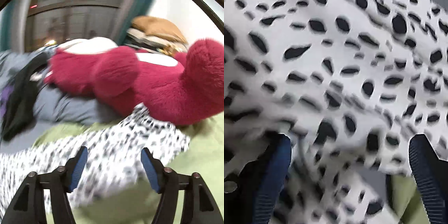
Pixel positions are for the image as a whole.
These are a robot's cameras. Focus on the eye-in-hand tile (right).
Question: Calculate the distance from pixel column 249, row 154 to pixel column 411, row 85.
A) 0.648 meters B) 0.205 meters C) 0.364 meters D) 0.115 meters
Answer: D)

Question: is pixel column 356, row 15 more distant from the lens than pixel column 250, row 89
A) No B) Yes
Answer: B)

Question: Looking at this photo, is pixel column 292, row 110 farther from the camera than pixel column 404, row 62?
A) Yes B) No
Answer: B)

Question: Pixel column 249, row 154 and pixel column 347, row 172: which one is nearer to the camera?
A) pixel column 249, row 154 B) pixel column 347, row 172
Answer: A)

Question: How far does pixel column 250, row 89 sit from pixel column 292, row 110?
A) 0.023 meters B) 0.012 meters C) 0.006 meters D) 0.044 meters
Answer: A)

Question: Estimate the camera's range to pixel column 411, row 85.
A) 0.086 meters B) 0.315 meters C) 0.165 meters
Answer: C)

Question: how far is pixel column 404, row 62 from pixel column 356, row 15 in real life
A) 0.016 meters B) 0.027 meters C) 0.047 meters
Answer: C)

